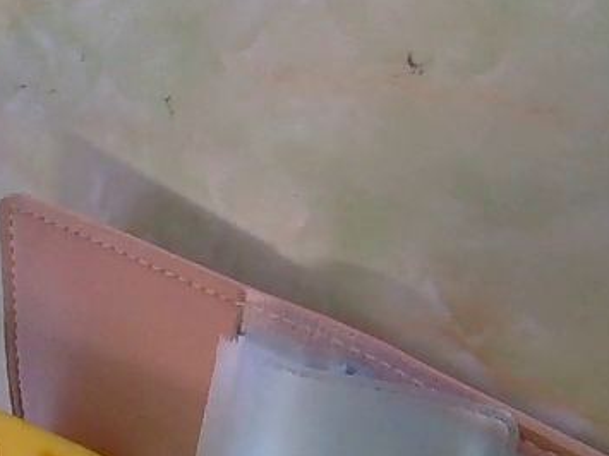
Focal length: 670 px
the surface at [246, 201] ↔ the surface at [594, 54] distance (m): 0.06
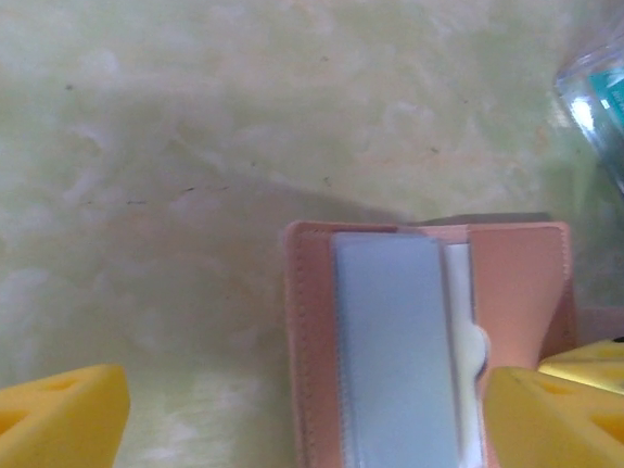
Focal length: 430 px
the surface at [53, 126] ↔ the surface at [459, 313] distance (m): 0.16
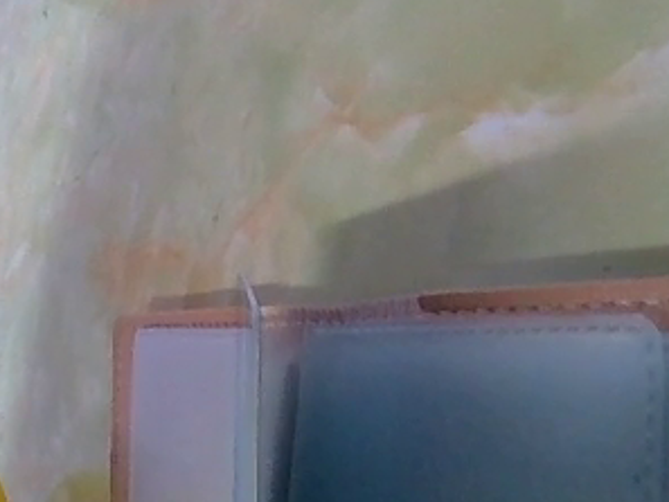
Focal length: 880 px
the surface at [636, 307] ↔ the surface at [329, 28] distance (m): 0.08
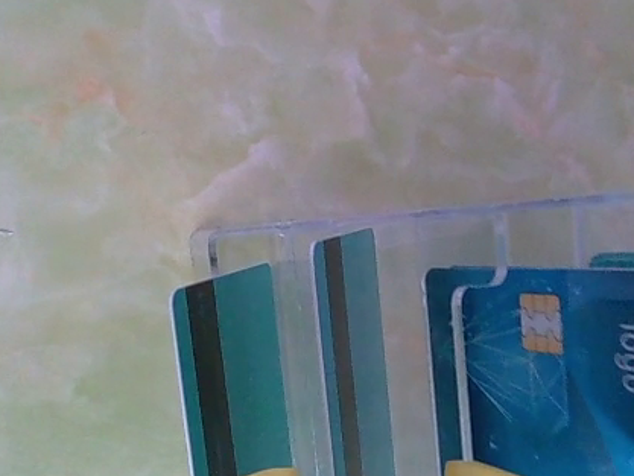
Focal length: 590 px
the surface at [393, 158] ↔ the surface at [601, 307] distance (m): 0.09
